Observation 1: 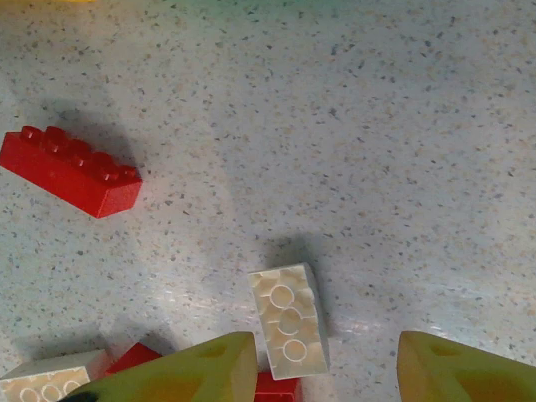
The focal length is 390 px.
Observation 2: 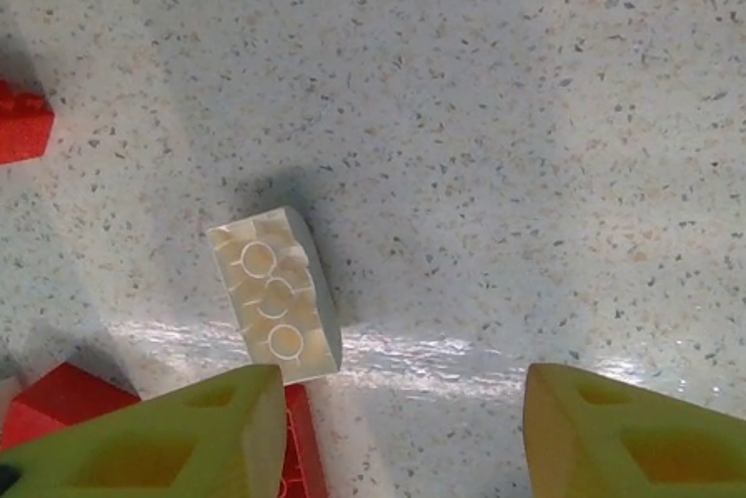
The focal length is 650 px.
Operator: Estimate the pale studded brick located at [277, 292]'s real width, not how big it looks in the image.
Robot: approx. 0.035 m
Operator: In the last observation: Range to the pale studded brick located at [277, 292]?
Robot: approx. 0.237 m
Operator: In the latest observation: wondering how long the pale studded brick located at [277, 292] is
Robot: approx. 0.063 m
